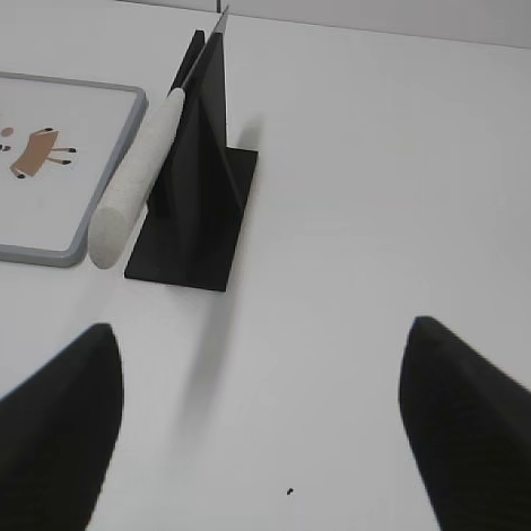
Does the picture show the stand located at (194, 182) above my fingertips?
Yes.
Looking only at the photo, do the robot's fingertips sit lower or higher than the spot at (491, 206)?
Lower.
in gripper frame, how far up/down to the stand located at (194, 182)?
Down by 0.05 metres.
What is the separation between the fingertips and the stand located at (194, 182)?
0.29 metres.
